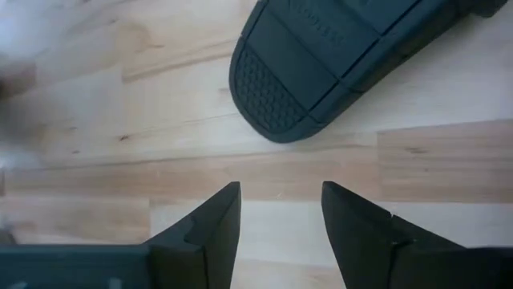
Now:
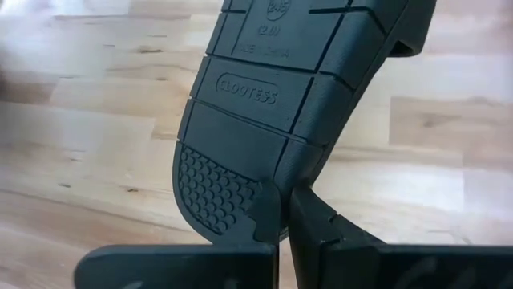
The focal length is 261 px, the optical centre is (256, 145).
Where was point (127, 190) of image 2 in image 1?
[120, 139]
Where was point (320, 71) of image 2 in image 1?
moved
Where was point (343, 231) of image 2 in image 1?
on the gripper
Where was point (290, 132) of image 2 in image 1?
moved
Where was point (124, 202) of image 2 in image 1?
[122, 150]
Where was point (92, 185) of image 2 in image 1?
[94, 145]
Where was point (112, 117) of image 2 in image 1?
[87, 77]
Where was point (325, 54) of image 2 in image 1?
moved
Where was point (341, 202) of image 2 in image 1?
hidden
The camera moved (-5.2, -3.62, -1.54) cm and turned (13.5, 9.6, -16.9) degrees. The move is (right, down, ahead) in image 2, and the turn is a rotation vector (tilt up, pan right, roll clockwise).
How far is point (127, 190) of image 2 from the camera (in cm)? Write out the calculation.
Same point in image 1: (120, 139)
Lens distortion: small
With the camera's turn undone = (120, 139) rotated by (-13.5, -9.6, 16.9) degrees = (58, 152)
Disparity in x = 58 - 127 = -69 px
Pixels from centre = 58 - 256 = -198 px
Depth = (focal length * move right - pixels from centre * move ahead) / disparity = (261 * (-5.2) - (-198) * (-1.54)) / (-69) = (-1357.2 - 304.92) / (-69) = -1662.12 / (-69) = 24.1 cm
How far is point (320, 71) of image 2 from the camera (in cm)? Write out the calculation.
Same point in image 1: it moved, so can't triangulate
Estimated depth ~ 9.7 cm
